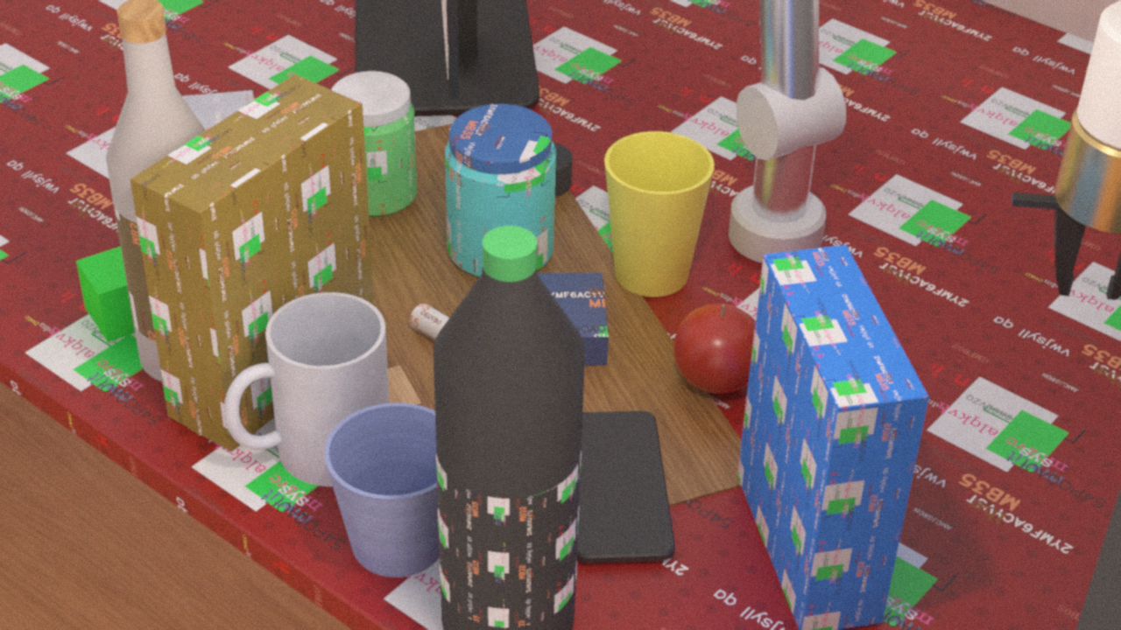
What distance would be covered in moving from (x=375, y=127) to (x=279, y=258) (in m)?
0.24

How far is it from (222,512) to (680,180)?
0.45 meters

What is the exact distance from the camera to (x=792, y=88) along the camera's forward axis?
4.564ft

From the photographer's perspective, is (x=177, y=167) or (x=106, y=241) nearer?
(x=177, y=167)

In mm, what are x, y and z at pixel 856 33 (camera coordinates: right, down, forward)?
(292, -278, 1770)

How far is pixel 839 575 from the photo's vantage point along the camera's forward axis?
1.14 metres

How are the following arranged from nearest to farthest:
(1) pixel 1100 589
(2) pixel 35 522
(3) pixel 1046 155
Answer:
(1) pixel 1100 589 → (3) pixel 1046 155 → (2) pixel 35 522

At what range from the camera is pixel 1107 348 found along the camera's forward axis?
1.41 meters

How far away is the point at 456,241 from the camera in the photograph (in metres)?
1.44

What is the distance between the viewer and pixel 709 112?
5.431ft

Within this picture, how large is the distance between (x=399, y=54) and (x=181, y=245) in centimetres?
55.6

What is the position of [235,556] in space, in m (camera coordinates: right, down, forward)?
(-0.401, 0.298, 2.210)

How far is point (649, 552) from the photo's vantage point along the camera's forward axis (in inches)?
47.92

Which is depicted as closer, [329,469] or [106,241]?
[329,469]

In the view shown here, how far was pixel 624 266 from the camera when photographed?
1432 millimetres

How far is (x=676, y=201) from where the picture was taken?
136.9 cm

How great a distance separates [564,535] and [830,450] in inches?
6.69
